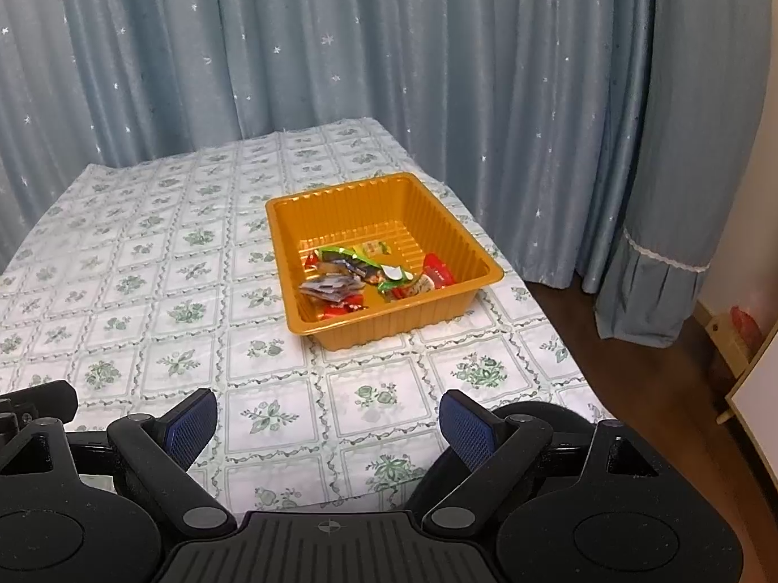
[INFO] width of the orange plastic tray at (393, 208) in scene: 21 centimetres
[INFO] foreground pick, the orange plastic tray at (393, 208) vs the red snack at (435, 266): The red snack
